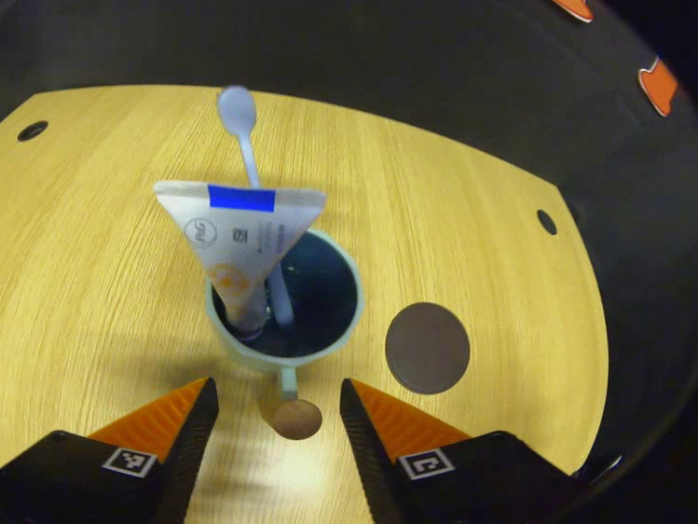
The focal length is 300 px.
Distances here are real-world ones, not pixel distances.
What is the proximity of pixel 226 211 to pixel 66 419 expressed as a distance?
228mm

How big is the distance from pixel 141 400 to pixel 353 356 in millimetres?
169

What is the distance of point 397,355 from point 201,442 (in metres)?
0.179

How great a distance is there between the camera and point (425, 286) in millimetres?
293

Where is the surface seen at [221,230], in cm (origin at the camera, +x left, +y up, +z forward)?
(4.1, 1.2, 9.0)

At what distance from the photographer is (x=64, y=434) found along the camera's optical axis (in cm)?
4.8

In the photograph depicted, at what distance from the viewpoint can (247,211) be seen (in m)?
0.088

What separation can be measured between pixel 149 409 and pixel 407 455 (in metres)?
0.106

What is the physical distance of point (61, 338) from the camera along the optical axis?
0.464ft

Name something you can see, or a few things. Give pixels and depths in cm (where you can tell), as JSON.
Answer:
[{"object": "toothpaste", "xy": [239, 238]}, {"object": "toothbrush", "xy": [253, 182]}, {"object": "dark round coaster", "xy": [427, 347]}, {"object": "cup", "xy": [290, 311]}, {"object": "desktop", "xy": [53, 283], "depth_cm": 15.6}]

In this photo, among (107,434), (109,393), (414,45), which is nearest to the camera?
(107,434)

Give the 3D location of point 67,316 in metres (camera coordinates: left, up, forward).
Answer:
(0.214, -0.053, 0.151)

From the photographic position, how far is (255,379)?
0.194 meters

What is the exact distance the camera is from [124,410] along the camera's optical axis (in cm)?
14.1

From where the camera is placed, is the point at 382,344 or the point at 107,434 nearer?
the point at 107,434

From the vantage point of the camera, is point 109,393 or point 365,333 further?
point 365,333

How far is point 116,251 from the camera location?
0.622ft

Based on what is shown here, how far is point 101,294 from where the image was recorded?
170 mm
